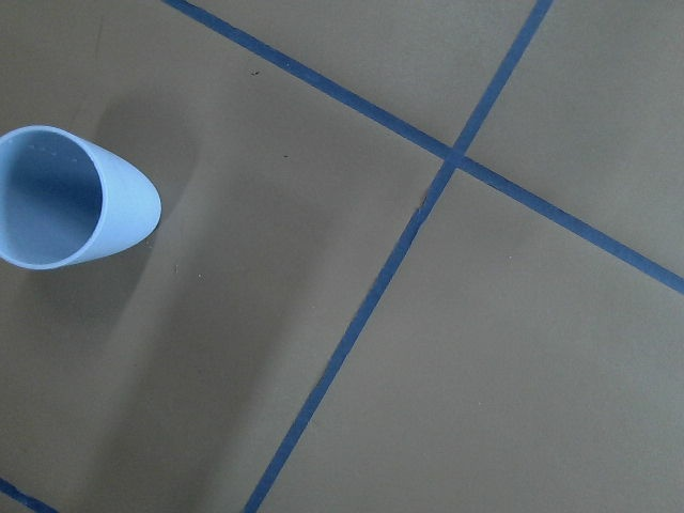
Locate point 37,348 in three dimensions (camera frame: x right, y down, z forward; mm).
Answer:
(-235, 73, 380)

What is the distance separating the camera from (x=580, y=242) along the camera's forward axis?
361mm

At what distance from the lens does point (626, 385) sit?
364 mm

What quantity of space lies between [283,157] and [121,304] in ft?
0.546

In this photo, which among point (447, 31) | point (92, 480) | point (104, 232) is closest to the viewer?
point (104, 232)

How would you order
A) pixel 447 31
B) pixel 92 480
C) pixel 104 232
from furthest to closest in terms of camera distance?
pixel 92 480 → pixel 447 31 → pixel 104 232

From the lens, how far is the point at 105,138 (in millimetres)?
371

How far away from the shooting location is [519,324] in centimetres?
36.5

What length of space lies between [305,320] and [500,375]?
0.496 ft

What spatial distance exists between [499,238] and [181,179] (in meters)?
0.241

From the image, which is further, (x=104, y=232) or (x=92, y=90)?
(x=92, y=90)

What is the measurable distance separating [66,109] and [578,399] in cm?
43.9

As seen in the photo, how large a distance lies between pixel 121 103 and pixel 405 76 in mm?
212

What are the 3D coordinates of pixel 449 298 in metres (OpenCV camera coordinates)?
(0.079, 0.033, 0.366)

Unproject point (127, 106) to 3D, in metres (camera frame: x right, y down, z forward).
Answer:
(-0.161, -0.111, 0.369)

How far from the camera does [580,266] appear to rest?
362 mm

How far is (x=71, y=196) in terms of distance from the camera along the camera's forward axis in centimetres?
34.9

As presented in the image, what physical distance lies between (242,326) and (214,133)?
0.480ft

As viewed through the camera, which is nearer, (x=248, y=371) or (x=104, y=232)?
(x=104, y=232)

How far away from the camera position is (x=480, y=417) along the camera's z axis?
1.212 feet

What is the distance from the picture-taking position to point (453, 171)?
0.362 meters

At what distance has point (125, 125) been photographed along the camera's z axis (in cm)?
37.0

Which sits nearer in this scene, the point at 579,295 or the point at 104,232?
the point at 104,232
